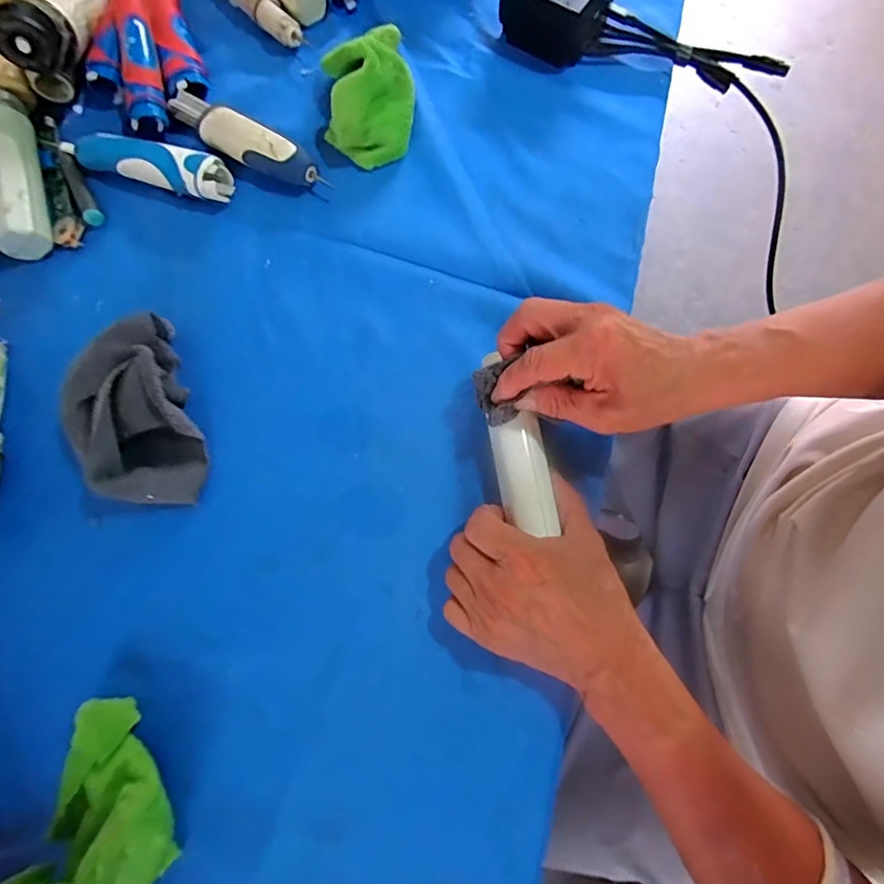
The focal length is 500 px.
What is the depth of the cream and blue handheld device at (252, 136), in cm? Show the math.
Edge pixels: (168, 103), (321, 180)
Real size ~ 13.7 cm
Size in pixels = sqrt((321 - 168)**2 + (180 - 103)**2) = 171 px
Depth = focal length * real size / size in pixels = 500 * 13.7 / 171 = 40.1 cm
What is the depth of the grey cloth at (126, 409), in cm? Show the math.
Edge pixels: (137, 314), (137, 506)
Real size ~ 13.2 cm
Size in pixels = 506 - 314 = 192 px
Depth = focal length * real size / size in pixels = 500 * 13.2 / 192 = 34.4 cm
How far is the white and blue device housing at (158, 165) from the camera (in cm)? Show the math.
Edge pixels: (61, 145), (235, 183)
Real size ~ 14.1 cm
Size in pixels = sqrt((235 - 61)**2 + (183 - 145)**2) = 178 px
Depth = focal length * real size / size in pixels = 500 * 14.1 / 178 = 39.6 cm
